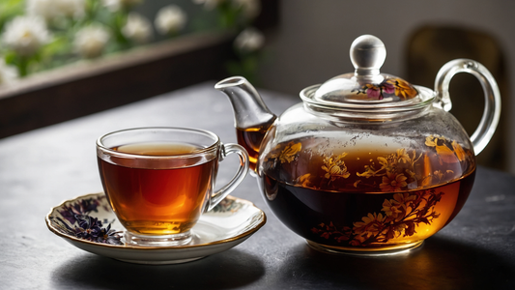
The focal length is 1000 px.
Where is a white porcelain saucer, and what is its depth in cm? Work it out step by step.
Location: (204, 233)
Edges: (49, 229), (258, 229)
Size in pixels = 258 - 49 = 209 px
True size ≈ 15.1 cm
Distance from the camera = focal length * true size / size in pixels = 1000 * 15.1 / 209 = 72.2 cm
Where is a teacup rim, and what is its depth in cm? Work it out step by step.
Location: (160, 157)
Edges: (96, 144), (220, 141)
Size in pixels = sqrt((220 - 96)^2 + (144 - 141)^2) = 124 px
True size ≈ 8.8 cm
Distance from the camera = focal length * true size / size in pixels = 1000 * 8.8 / 124 = 71.0 cm
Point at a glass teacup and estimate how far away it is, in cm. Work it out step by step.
Location: (164, 180)
Edges: (104, 191), (247, 162)
Size in pixels = sqrt((247 - 104)^2 + (191 - 162)^2) = 146 px
True size ≈ 10.1 cm
Distance from the camera = focal length * true size / size in pixels = 1000 * 10.1 / 146 = 69.2 cm
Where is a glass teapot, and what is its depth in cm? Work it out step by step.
Location: (364, 155)
Edges: (250, 159), (488, 141)
Size in pixels = sqrt((488 - 250)^2 + (159 - 141)^2) = 239 px
True size ≈ 16.4 cm
Distance from the camera = focal length * true size / size in pixels = 1000 * 16.4 / 239 = 68.6 cm
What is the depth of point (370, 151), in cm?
67.3
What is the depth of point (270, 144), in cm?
71.6
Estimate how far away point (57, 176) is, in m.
0.908
